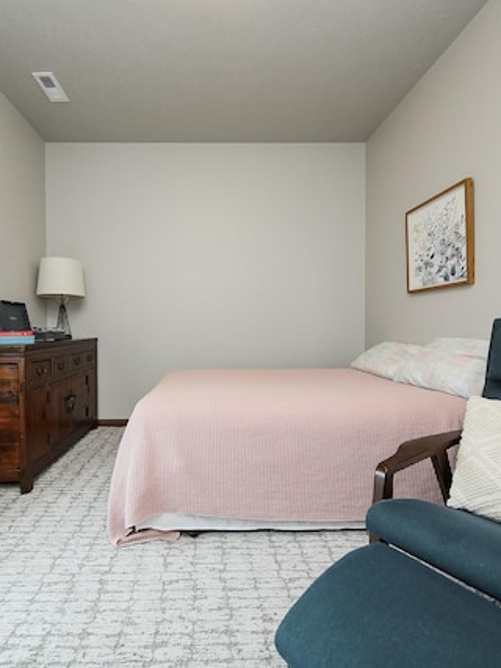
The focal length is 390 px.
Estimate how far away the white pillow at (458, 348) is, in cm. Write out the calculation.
Edges: (428, 342), (488, 352)
Actual size ≈ 35.4 cm
Size in the image = √((488 − 428)² + (352 − 342)²) = 61 px
Depth = focal length × actual size / size in the image = 390 × 35.4 / 61 = 226.3 cm
